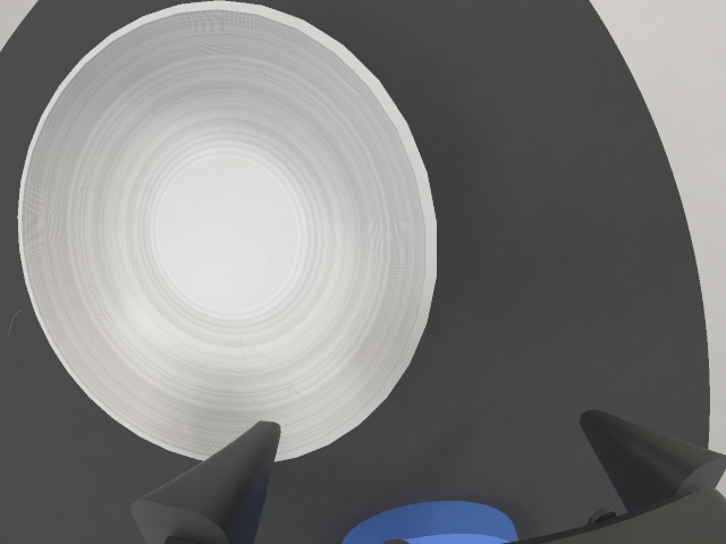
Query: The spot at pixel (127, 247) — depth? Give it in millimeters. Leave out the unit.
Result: 138
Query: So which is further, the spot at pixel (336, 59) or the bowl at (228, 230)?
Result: bowl at (228, 230)
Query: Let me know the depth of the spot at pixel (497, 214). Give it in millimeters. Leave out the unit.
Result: 136
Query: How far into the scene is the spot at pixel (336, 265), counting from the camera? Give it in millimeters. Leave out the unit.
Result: 135
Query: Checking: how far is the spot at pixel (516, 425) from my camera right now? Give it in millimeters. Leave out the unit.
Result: 160
